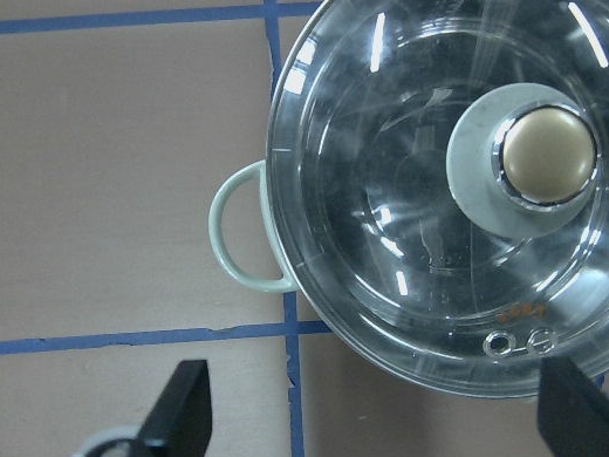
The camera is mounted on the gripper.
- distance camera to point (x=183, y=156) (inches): 16.3
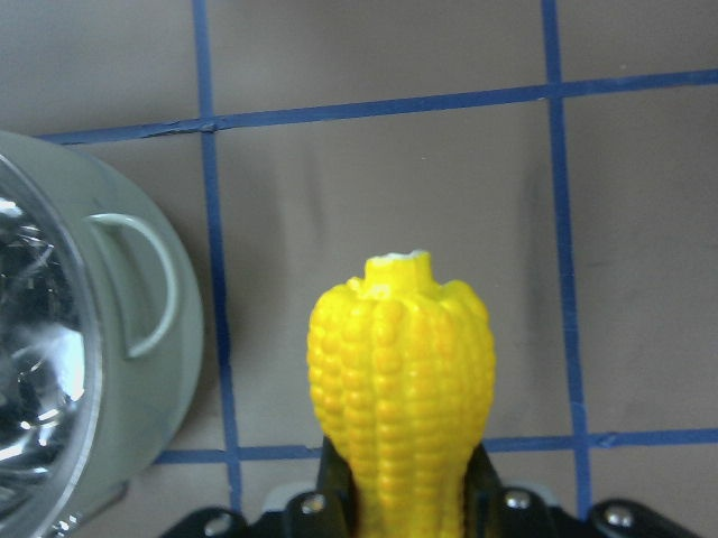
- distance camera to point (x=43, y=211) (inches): 9.5
